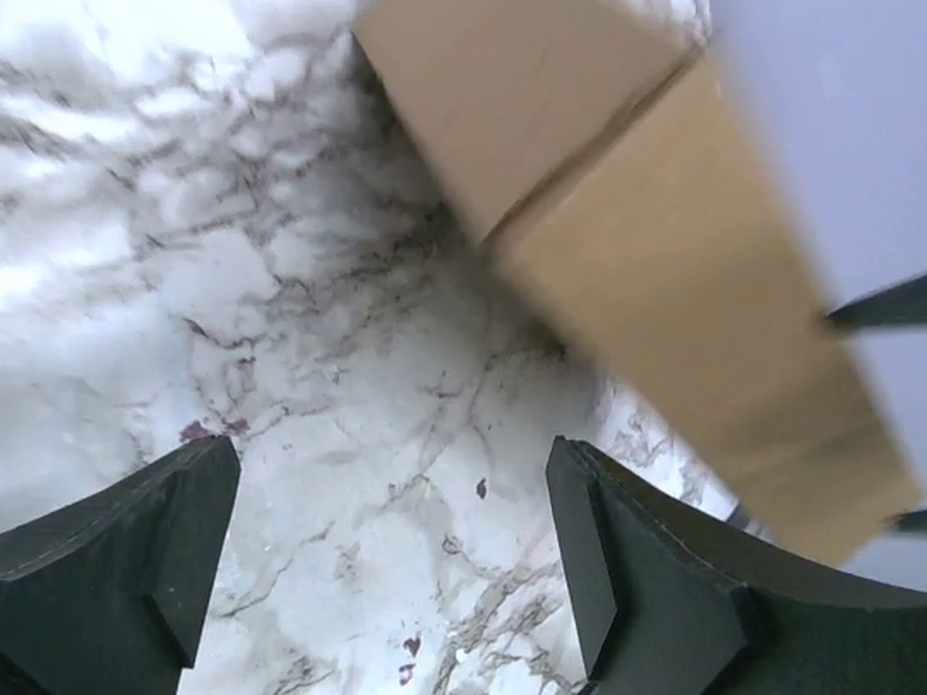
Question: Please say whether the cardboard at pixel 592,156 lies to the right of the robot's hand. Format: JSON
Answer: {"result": true}

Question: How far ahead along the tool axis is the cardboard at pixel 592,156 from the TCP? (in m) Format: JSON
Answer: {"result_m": 0.056}

